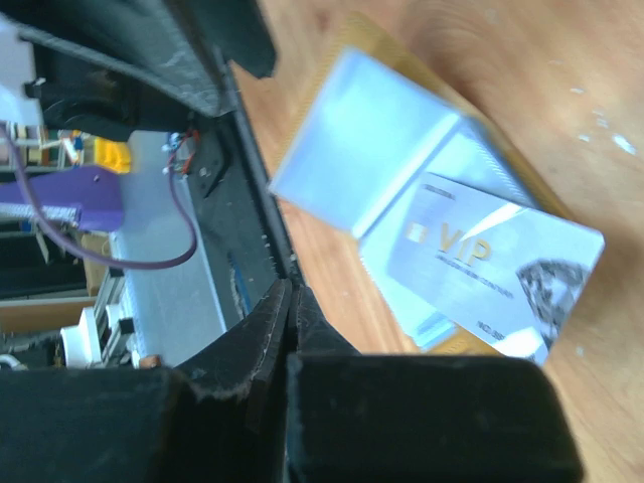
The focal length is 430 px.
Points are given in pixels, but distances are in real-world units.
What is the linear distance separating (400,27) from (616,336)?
176mm

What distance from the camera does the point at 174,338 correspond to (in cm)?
58.8

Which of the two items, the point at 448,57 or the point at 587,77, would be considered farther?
the point at 448,57

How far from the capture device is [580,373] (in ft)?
0.563

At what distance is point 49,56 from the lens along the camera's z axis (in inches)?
13.49

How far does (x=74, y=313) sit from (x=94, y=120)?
13.038 feet

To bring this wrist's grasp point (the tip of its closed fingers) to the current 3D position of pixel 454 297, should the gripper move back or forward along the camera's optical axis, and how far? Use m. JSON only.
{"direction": "forward", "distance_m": 0.046}

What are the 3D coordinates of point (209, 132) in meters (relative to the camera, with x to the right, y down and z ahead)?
(-0.110, -0.107, 0.418)

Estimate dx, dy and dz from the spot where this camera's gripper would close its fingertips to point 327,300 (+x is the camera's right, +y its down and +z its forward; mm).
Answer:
(14, 24, 152)

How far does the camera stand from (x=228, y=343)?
91 millimetres

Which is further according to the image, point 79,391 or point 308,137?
point 308,137

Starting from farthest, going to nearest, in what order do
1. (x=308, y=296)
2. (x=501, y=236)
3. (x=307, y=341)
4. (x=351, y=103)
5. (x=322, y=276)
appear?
1. (x=322, y=276)
2. (x=351, y=103)
3. (x=501, y=236)
4. (x=308, y=296)
5. (x=307, y=341)

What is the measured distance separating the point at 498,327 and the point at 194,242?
351mm

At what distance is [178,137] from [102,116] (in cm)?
11.5

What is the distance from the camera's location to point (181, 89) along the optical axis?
0.470 feet

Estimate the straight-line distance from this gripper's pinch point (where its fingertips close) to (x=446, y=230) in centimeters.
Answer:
8.7

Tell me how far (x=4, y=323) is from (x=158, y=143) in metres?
4.068

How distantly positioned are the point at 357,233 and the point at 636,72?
14.4cm

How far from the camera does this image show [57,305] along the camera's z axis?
369.8 cm

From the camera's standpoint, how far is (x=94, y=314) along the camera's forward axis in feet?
3.207

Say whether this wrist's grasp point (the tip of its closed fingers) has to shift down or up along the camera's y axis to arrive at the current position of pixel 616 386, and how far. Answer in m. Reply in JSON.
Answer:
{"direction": "down", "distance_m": 0.037}

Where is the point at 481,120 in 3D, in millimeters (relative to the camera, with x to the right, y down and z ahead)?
(71, -54, 194)

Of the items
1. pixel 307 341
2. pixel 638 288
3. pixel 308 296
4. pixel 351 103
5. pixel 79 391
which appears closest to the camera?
pixel 79 391

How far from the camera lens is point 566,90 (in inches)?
6.57

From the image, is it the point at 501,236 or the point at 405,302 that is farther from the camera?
the point at 405,302

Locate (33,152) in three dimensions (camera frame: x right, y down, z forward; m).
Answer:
(-2.923, -0.903, 4.249)

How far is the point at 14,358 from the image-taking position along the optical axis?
0.922m
